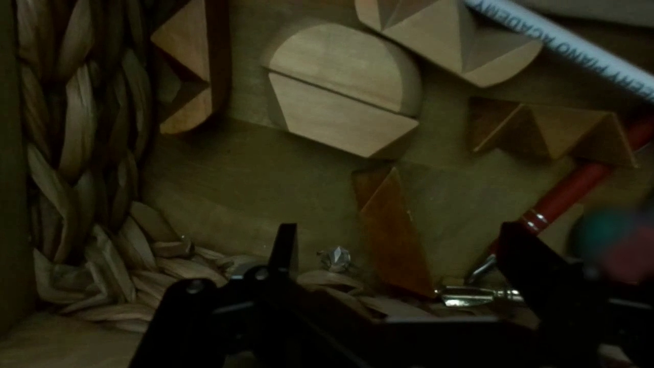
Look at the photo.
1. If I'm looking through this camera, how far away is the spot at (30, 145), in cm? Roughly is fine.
12 cm.
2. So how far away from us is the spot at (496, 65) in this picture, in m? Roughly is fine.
0.14 m.
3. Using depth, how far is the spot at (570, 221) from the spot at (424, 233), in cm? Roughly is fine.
7 cm.
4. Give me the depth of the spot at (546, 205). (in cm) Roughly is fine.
17 cm.
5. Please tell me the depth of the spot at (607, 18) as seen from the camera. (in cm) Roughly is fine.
14 cm.
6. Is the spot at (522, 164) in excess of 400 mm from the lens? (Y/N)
N.
